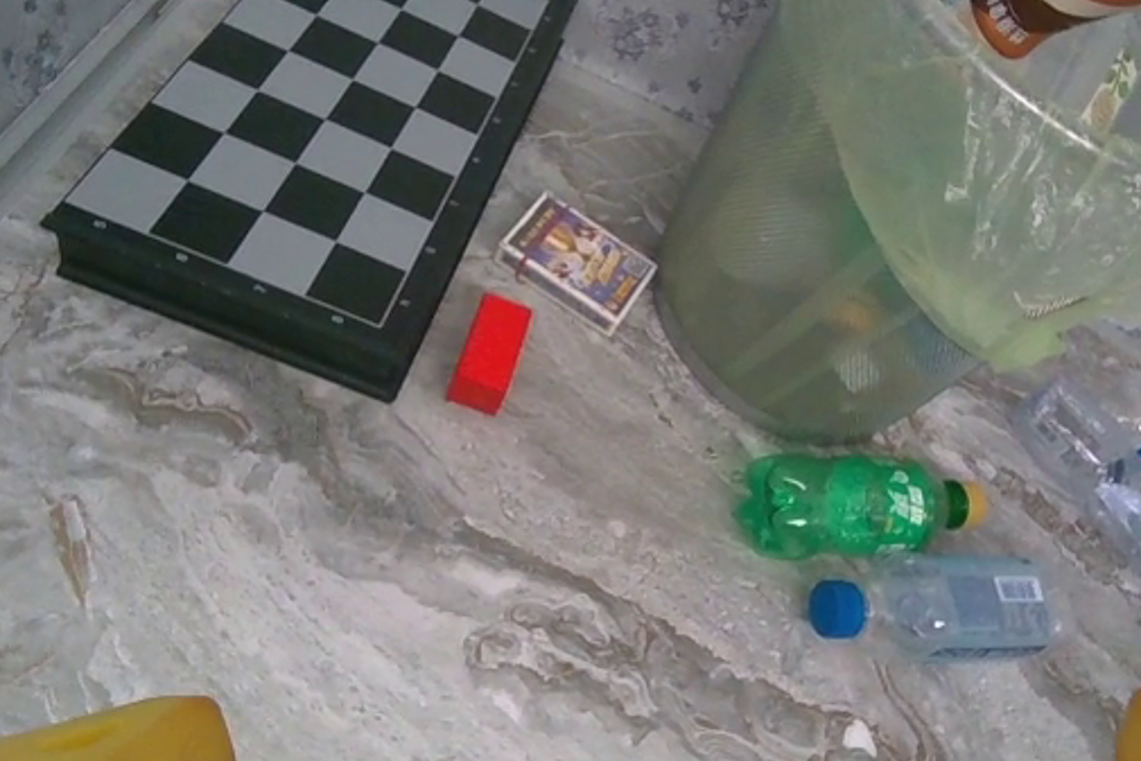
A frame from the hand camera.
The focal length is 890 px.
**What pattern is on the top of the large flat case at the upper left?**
It has a checkered pattern of dark and light grey squares.

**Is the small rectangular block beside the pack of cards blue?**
No, it's red.

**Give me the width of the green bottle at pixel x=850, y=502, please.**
approximately 57 millimetres

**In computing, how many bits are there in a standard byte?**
Eight bits

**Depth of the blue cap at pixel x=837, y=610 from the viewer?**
approximately 484 millimetres

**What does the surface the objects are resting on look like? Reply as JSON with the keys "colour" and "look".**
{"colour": "grey and beige", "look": "marbled"}

